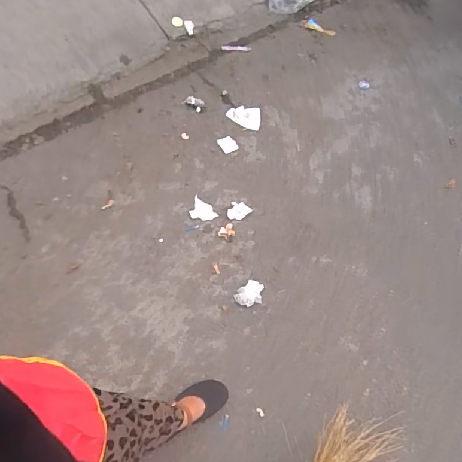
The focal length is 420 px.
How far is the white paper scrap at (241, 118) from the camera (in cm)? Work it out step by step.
Opposite edges: (225, 114), (261, 118)
Actual size: about 14.1 cm
Size in pixels = sqrt((261 - 225)^2 + (118 - 114)^2) = 36 px
Distance = focal length * actual size / size in pixels = 420 * 14.1 / 36 = 164.5 cm
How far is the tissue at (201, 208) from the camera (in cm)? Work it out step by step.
Opposite edges: (194, 198), (218, 215)
Actual size: about 10.2 cm
Size in pixels = sqrt((218 - 194)^2 + (215 - 198)^2) = 29 px
Distance = focal length * actual size / size in pixels = 420 * 10.2 / 29 = 147.7 cm
